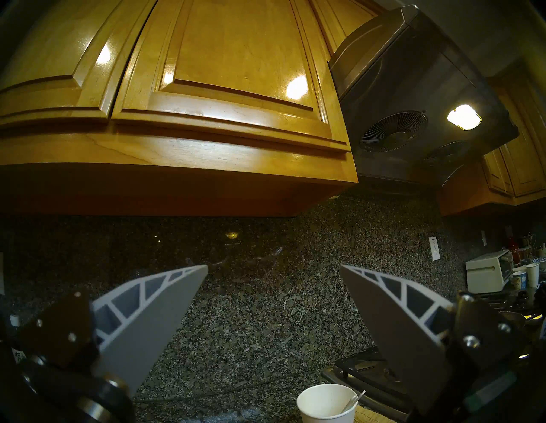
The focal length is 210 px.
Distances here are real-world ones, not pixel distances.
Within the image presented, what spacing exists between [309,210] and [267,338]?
402mm

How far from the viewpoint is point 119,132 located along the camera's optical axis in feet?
0.86

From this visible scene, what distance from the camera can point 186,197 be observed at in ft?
1.32

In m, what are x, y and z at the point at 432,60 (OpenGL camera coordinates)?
(0.344, 0.325, -0.352)

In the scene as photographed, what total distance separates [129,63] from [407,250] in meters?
1.05

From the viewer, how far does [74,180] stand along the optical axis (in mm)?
269

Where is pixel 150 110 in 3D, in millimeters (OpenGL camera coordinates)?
(-171, 143, -266)

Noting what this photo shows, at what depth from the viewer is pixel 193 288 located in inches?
3.94

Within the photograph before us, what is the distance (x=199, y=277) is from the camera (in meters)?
0.10

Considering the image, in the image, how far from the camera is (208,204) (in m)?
0.50

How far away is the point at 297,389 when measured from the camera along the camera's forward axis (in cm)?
45.3

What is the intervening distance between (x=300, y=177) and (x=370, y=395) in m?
0.48

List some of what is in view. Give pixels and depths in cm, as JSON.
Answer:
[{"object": "slim white utensil", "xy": [353, 401], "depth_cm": 24.4}, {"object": "paper cup", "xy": [326, 403], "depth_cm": 27.8}]

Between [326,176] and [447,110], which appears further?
[447,110]

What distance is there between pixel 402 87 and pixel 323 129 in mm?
250

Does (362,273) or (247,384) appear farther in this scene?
(247,384)

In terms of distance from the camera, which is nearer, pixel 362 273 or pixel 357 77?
pixel 362 273

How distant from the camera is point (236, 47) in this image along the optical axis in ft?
1.17
